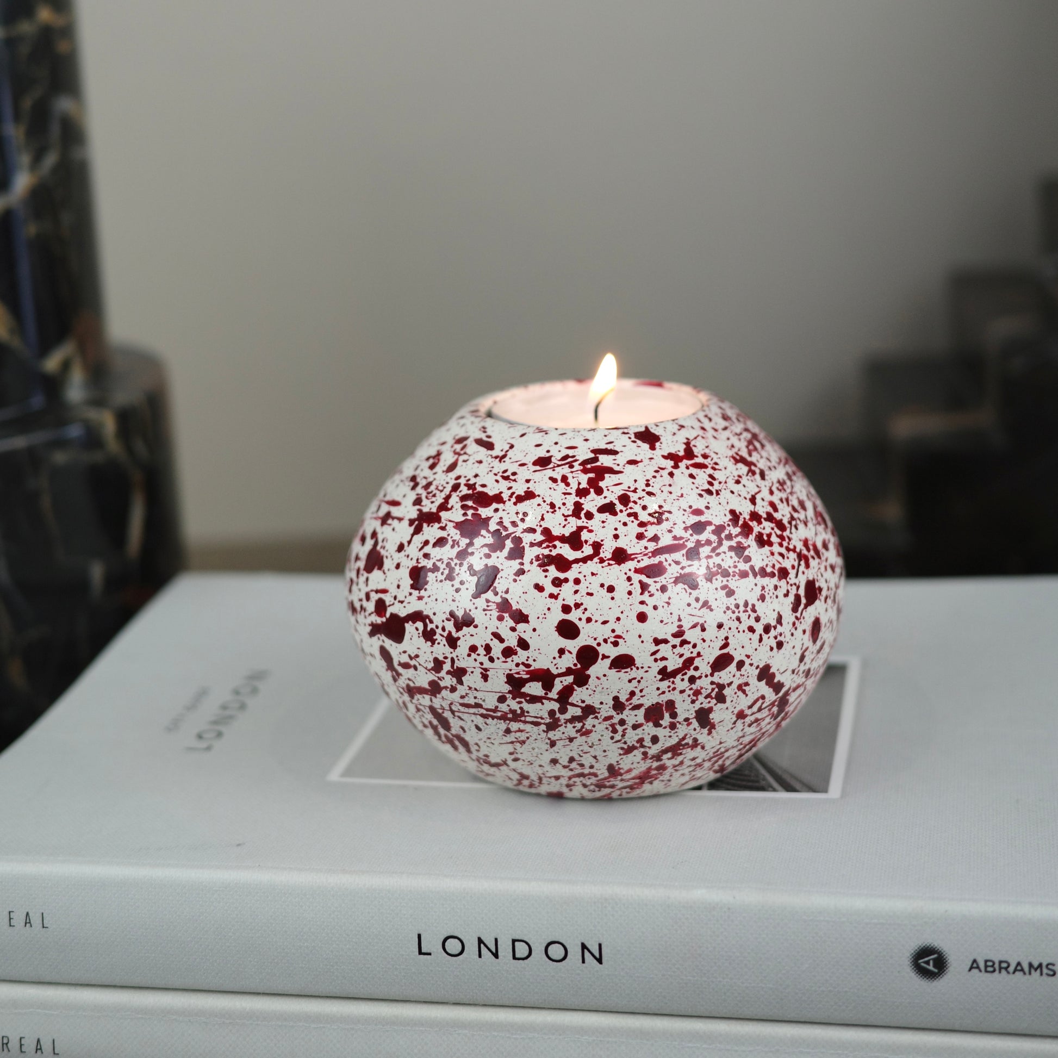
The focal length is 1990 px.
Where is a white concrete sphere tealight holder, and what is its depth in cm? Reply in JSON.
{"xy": [596, 586], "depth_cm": 32.8}
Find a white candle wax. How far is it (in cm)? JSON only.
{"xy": [582, 406], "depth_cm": 37.2}
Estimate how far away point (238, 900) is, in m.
0.337
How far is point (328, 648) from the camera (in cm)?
43.9
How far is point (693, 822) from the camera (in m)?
0.348
